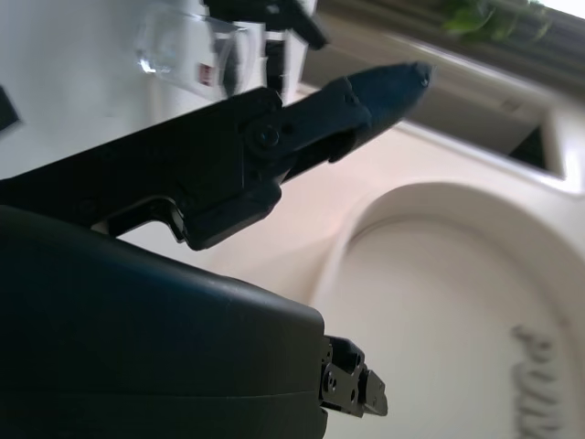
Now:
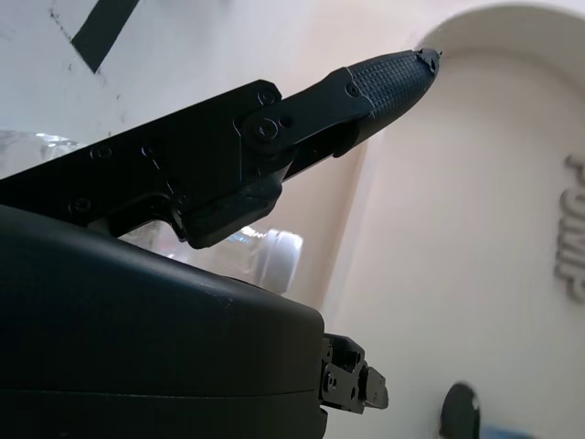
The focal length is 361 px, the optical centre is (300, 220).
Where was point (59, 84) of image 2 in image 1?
out of view
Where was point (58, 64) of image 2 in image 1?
out of view
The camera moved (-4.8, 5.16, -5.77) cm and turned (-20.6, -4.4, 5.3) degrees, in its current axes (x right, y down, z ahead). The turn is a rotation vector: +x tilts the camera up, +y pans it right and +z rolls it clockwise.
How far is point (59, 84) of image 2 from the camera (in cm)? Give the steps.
Match in image 1: out of view, so can't triangulate
Estimated depth ≈ 23.7 cm
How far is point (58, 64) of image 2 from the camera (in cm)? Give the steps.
Match in image 1: out of view, so can't triangulate
Estimated depth ≈ 23.3 cm
